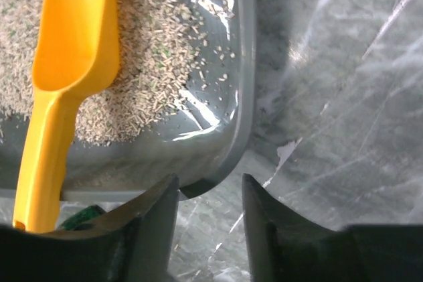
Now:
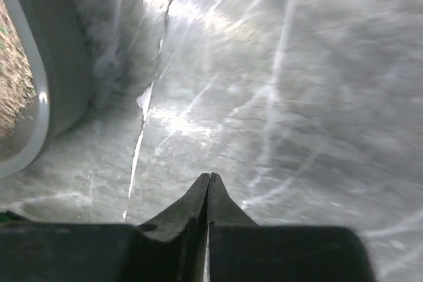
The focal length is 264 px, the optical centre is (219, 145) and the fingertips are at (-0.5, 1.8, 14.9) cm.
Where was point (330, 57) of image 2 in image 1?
out of view
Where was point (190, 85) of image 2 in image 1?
[341, 152]
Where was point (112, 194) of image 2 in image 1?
[212, 224]
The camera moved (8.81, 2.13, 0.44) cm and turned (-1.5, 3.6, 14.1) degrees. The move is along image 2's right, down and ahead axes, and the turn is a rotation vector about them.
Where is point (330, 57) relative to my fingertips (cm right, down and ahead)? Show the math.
In image 1: out of view, so can't triangulate
Estimated depth ~ 15.1 cm
Right of the camera = (x - centre x) * depth / focal length = (330 - 219) * 15.1 / 264 = 6.3 cm
Down from the camera = (y - centre y) * depth / focal length = (57 - 145) * 15.1 / 264 = -5.0 cm
Offset = (right, down, depth) - fingertips = (6.3, -5.0, 15.1) - (-0.5, 1.8, 14.9) = (6.8, -6.8, 0.2) cm
Is that point where the fingertips would close? no
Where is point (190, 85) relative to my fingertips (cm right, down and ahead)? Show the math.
In image 1: (341, 152)
Lens distortion: small
Corrected for the turn = (341, 152) rotated by (1.5, -3.6, -14.1) degrees = (319, 118)
Disparity in x = 319 - 190 = 129 px
Pixels from centre = 319 - 219 = 100 px
Depth = (focal length * move right - pixels from centre * move ahead) / disparity = (264 * 8.81 - 100 * 0.44) / 129 = (2325.84 - 44) / 129 = 2281.84 / 129 = 17.7 cm
Right of the camera = (x - centre x) * depth / focal length = (190 - 219) * 17.7 / 264 = -1.9 cm
Down from the camera = (y - centre y) * depth / focal length = (85 - 145) * 17.7 / 264 = -4.0 cm
Offset = (right, down, depth) - fingertips = (-1.9, -4.0, 17.7) - (-0.5, 1.8, 14.9) = (-1.4, -5.8, 2.8) cm
Is that point where the fingertips would close? no
